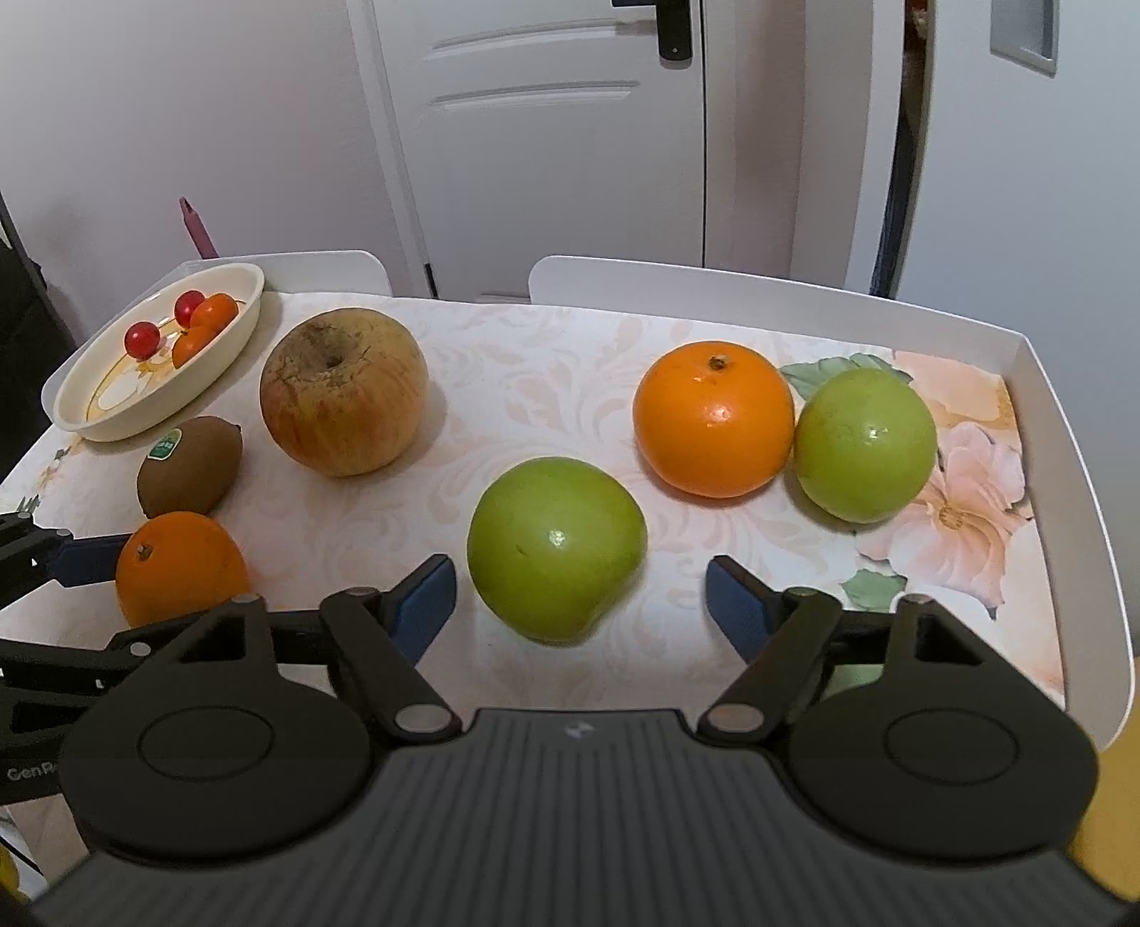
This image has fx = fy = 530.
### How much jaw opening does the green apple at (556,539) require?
4.7 cm.

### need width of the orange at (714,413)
5.7 cm.

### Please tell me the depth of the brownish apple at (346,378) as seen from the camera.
18.4 cm.

